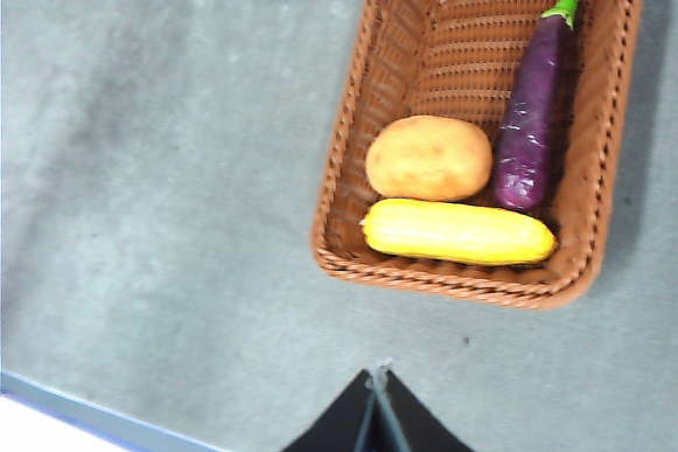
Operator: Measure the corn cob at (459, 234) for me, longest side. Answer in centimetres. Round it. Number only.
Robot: 13
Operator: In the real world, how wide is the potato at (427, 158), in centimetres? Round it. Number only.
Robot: 6
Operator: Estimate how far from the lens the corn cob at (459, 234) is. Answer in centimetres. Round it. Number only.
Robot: 35
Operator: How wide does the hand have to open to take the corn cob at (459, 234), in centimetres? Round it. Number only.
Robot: 4
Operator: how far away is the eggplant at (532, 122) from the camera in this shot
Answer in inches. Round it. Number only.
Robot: 14
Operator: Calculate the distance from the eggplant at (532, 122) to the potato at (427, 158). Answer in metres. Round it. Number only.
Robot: 0.07
